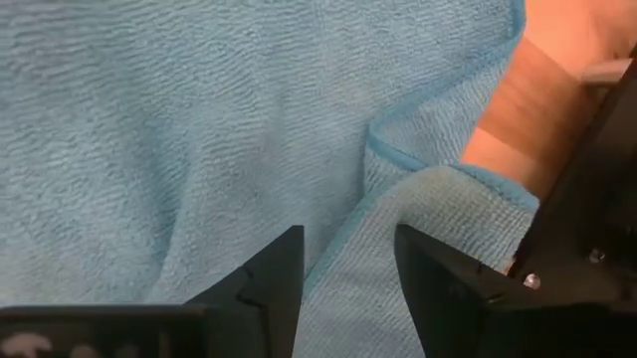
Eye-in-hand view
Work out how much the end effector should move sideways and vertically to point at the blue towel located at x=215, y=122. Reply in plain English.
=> To point right at the blue towel, I need to shift 47 mm to the left and 35 mm up.
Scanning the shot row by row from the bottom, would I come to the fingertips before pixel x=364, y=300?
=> No.
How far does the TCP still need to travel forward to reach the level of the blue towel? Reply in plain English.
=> Along the gripper's pointing direction, the blue towel lies ahead of the fingertips by 18 mm.
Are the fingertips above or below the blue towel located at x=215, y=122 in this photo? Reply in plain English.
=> In the photo, the fingertips are below the blue towel located at x=215, y=122.
